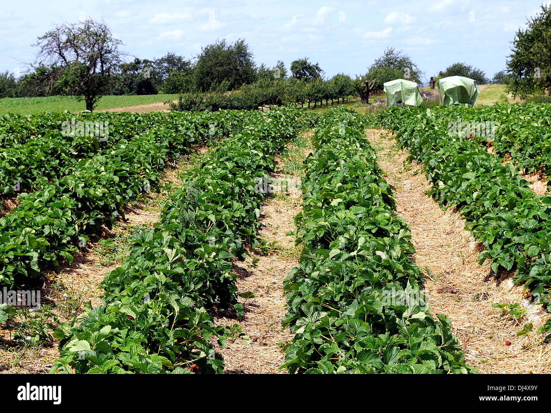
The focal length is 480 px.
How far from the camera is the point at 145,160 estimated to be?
10.4m

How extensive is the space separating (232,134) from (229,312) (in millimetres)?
9702

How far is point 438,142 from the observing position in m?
10.8

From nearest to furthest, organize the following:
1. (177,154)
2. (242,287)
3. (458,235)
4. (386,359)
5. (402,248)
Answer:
1. (386,359)
2. (402,248)
3. (242,287)
4. (458,235)
5. (177,154)

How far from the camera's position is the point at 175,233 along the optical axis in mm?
5141

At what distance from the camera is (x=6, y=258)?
4972 mm

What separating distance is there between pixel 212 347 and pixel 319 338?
0.98 metres

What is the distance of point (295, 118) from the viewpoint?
20122 millimetres

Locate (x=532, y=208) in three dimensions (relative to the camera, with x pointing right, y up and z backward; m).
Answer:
(3.11, -0.02, -5.75)

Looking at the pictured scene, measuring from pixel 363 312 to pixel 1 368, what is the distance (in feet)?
9.82

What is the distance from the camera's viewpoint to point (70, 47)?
31838 millimetres

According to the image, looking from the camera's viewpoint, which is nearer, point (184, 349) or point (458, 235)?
point (184, 349)

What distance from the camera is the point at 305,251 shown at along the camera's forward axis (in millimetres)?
4940

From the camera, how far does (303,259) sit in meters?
4.77

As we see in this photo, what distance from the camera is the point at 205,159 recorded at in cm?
1091

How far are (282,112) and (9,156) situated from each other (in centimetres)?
1283

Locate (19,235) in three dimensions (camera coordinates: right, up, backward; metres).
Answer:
(-2.92, -0.33, -5.44)

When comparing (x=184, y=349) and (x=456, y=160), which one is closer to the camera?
(x=184, y=349)

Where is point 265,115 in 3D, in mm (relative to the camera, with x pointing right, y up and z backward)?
(-390, 3544, -18658)

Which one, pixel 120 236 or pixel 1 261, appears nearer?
pixel 1 261

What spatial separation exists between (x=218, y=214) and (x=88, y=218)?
2.10 metres

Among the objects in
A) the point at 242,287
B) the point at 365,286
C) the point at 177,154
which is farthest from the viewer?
the point at 177,154

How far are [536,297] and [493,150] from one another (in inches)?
331
